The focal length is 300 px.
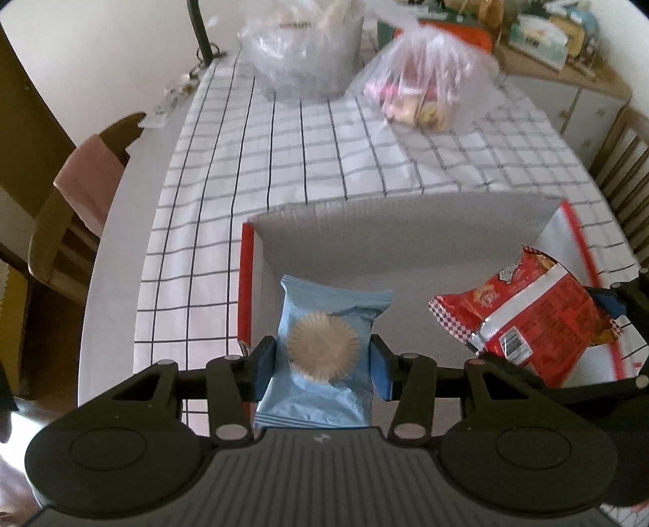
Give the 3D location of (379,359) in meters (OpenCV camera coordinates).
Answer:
(0.023, 0.035, 0.115)

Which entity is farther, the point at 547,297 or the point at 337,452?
the point at 547,297

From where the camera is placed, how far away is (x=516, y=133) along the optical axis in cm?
39.1

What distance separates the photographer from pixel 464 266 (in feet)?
0.97

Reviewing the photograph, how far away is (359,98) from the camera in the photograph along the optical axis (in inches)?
16.94

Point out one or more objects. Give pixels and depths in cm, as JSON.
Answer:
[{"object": "red box", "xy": [246, 284], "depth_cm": 20.1}, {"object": "blue snack pack", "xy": [325, 357], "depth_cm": 12.9}]

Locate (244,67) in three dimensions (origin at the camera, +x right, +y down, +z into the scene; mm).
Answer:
(-166, -438, 537)

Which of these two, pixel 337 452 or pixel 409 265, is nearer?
pixel 337 452

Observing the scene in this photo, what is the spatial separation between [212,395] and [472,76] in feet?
1.47

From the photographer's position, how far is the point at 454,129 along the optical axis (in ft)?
1.30

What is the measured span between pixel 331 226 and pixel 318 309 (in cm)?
10.9

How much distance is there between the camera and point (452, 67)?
31.2 centimetres

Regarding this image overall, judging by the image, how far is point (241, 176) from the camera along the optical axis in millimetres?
396

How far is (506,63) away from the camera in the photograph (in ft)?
1.47

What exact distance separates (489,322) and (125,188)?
0.54 m

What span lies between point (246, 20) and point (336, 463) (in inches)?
22.99

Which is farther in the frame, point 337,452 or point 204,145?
point 204,145

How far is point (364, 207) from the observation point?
8.70 inches
